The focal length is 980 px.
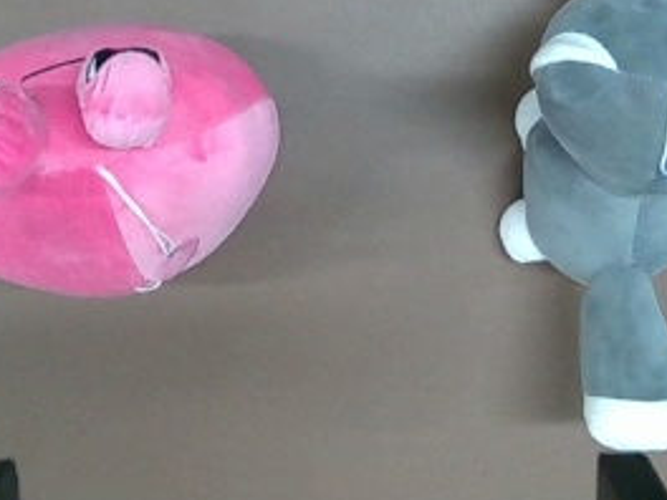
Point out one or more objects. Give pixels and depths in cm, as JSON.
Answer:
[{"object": "pink toy", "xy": [99, 160], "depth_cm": 45.8}]

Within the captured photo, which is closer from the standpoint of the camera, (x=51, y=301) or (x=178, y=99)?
(x=178, y=99)

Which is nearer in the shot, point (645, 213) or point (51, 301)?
point (645, 213)

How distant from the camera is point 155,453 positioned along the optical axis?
64.9 centimetres

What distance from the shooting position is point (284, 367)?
0.639 meters

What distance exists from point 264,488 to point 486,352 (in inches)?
6.58

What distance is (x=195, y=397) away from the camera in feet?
2.108

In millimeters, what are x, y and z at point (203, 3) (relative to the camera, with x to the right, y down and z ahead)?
(-81, -153, 596)

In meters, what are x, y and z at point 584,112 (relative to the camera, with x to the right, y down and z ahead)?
(0.123, -0.068, 0.471)

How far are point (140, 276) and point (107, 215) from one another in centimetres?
4.4

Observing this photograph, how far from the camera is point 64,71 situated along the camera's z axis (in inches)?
17.91

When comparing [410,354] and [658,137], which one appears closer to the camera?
[658,137]

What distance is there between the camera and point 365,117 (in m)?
0.609

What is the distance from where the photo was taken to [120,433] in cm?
64.7

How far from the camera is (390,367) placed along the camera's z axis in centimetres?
64.0

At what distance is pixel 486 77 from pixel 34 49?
0.274 metres

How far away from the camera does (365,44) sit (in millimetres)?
601

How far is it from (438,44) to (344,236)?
134mm
